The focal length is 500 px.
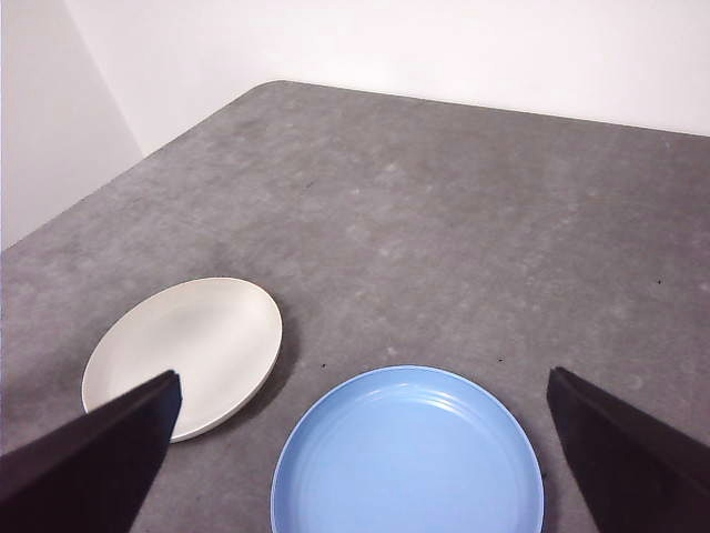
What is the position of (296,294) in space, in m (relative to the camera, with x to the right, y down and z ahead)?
(-0.076, 0.034, 0.565)

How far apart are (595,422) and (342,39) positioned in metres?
0.892

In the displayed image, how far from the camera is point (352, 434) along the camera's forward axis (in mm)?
416

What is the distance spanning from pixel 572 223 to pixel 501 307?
15.2 cm

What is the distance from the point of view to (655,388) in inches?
16.42

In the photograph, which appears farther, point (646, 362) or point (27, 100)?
point (27, 100)

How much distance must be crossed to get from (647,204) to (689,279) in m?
0.121

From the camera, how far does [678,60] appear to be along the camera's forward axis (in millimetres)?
627

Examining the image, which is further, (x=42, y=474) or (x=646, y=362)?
(x=646, y=362)

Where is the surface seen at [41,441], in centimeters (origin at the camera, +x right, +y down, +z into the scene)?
(-5.6, 3.1, 8.8)

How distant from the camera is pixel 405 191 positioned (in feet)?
2.210

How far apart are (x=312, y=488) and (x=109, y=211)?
1.850ft

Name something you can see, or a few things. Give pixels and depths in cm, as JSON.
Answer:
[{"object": "white plate", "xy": [190, 350], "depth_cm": 52.0}, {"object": "blue plate", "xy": [409, 455], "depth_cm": 40.2}]

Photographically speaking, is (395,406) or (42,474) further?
(395,406)

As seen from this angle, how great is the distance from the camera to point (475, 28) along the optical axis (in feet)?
2.432

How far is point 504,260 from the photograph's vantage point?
551mm

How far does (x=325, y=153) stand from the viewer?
0.780 metres

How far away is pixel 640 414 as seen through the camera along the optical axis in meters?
0.097
